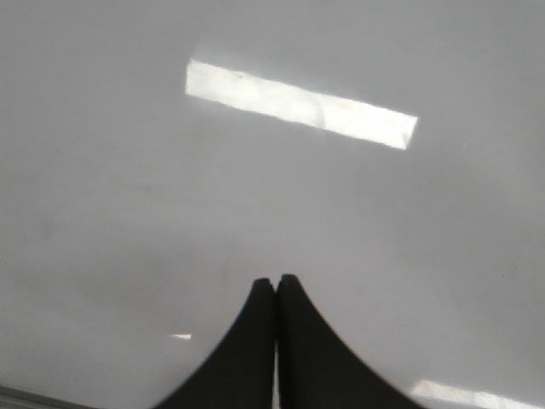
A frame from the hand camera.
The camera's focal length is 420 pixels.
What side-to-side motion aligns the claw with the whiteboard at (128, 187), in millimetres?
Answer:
Left: 68 mm
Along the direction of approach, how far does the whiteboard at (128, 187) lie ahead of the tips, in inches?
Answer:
3.4 in
